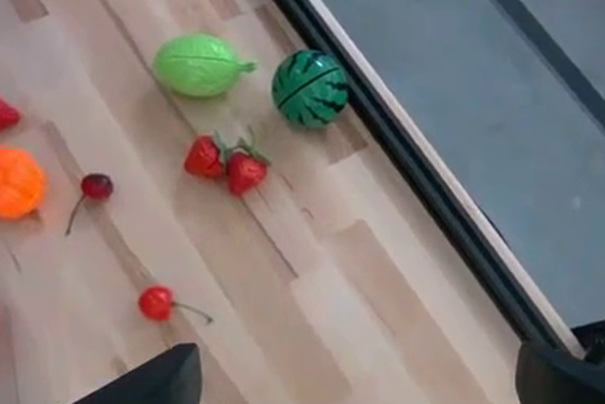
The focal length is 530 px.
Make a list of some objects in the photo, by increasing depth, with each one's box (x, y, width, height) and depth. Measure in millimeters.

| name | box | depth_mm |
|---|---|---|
| red toy fruit | [138, 287, 76, 37] | 383 |
| red toy fruit | [64, 174, 50, 63] | 401 |
| green toy watermelon | [272, 50, 77, 79] | 409 |
| red strawberry | [183, 135, 44, 44] | 410 |
| red strawberry | [227, 151, 40, 45] | 413 |
| green toy lime | [153, 34, 103, 63] | 415 |

